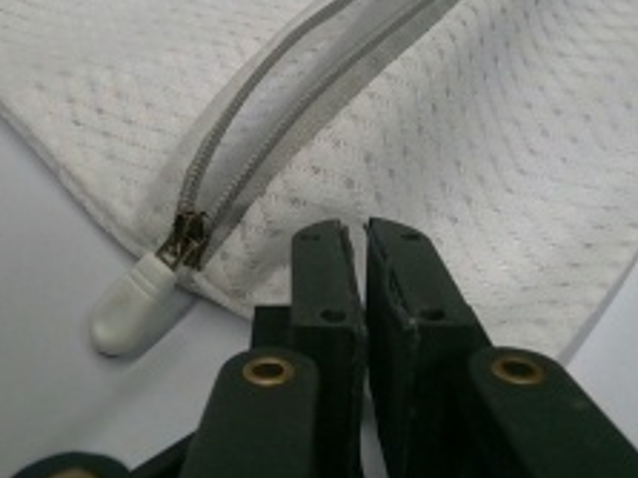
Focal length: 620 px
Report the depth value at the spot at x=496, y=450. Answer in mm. around 62 mm
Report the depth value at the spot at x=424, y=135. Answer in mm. around 132 mm
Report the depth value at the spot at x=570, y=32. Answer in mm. around 170 mm
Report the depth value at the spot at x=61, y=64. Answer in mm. around 155 mm
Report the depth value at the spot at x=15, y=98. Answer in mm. around 148 mm
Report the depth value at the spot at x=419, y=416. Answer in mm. around 75 mm
